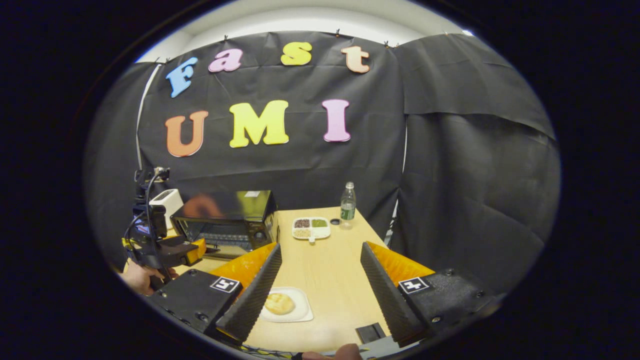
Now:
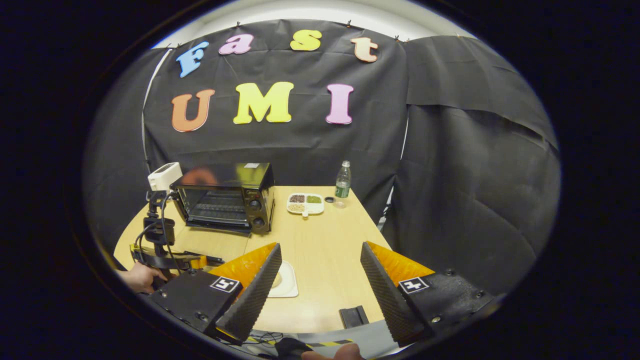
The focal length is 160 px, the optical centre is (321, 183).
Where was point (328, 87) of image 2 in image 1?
[323, 103]
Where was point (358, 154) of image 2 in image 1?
[360, 171]
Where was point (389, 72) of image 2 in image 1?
[383, 82]
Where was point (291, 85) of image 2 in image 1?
[285, 103]
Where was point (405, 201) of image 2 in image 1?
[411, 214]
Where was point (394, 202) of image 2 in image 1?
[399, 215]
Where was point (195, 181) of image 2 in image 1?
[197, 212]
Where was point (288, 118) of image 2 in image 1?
[285, 139]
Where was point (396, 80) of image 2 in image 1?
[390, 89]
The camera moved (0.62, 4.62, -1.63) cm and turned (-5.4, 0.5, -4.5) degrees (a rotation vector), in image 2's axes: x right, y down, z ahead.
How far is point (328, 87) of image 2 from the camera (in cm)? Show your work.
In image 1: (323, 103)
Lens distortion: too large to triangulate
Depth ≈ 80.0 cm
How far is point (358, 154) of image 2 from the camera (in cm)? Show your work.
In image 1: (360, 171)
Lens distortion: small
With the camera's turn undone = (360, 171) rotated by (5.4, -0.5, 4.5) degrees = (360, 159)
Parallax in y = 159 - 154 = 5 px, too small to triangulate
Depth ≈ 98.0 cm
